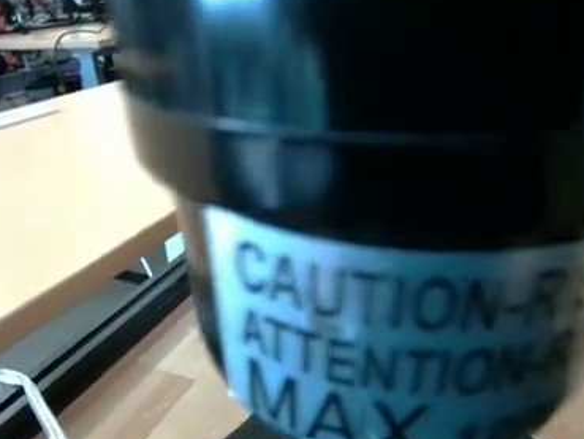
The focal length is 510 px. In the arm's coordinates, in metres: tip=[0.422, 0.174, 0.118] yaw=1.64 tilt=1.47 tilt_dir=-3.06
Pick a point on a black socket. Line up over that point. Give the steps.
Black socket: pixel (432, 216)
Going straight down, the gripper lands: below the picture
Error right in the picture ≈ 0.004 m
Error up in the picture ≈ -0.050 m, after correcting for the viewing angle (in raw pixels, the point is above the landing spot)
Picture right, in the arm's axes = (cos(yaw), sin(yaw)) = (cos(1.64), sin(1.64)) = (-0.069, 0.998)
Picture up, in the arm's axes = (-sin(yaw), cos(yaw)) = (-0.998, -0.069)
Move = error right × picture right + error up × picture up = 0.004 × (-0.069, 0.998) + (-0.050) × (-0.998, -0.069) = (0.050, 0.007) m
Goal = tip + move = (0.422, 0.174) + (0.050, 0.007) = (0.472, 0.181) m
Distance to move = √(0.050² + 0.007²) = 0.050 m
Lined up before moving (within 0.02 m)? 0.050 ≥ 0.02, so no
